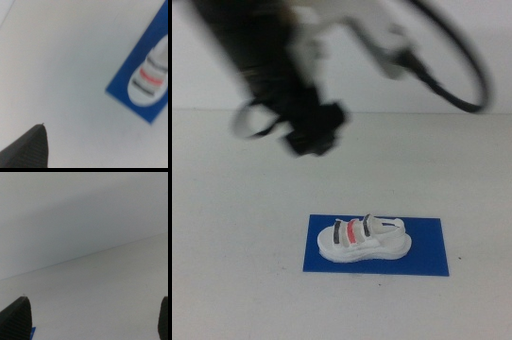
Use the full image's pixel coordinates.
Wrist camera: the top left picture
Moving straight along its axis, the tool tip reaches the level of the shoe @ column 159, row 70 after 185 mm.
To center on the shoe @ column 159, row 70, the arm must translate right.
